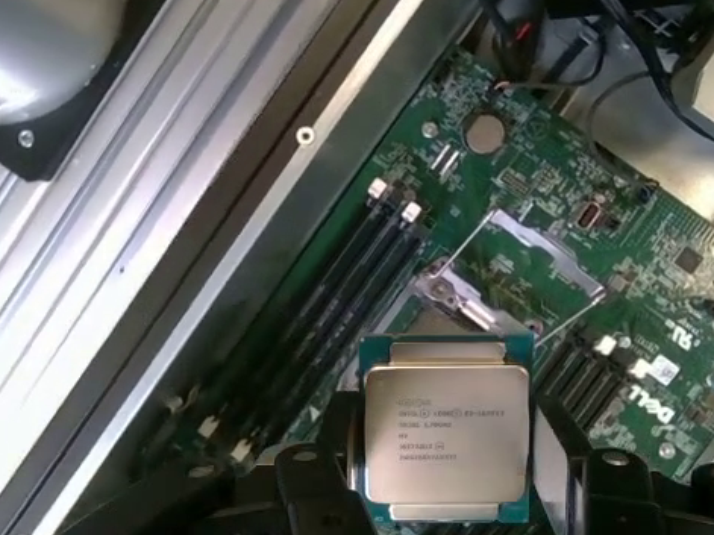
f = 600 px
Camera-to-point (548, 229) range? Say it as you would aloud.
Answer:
Thirty centimetres
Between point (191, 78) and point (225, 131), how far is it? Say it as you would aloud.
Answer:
Four centimetres
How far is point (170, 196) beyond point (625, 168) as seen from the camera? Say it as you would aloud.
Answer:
Five centimetres
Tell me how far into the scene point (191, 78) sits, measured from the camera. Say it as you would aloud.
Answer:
Thirty-four centimetres
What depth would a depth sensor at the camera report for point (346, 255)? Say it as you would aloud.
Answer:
Thirty-one centimetres
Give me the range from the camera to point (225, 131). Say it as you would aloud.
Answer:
Thirty-four centimetres
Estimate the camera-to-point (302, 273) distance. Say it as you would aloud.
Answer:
Thirty-one centimetres
